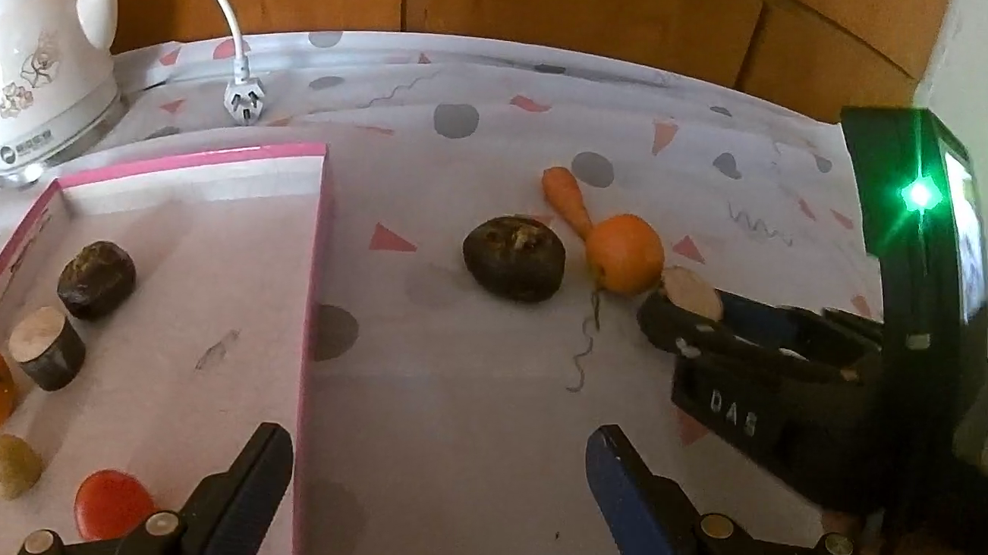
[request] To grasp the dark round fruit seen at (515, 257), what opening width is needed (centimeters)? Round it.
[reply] Best guess: 5 cm.
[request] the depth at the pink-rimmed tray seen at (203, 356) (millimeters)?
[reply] It's roughly 175 mm from the lens.
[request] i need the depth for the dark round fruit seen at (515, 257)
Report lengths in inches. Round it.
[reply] It's roughly 8 in from the lens.
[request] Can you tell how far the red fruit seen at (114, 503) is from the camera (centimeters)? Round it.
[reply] Approximately 11 cm.
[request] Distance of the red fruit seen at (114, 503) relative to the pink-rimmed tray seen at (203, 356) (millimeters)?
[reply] About 76 mm, straight-line.
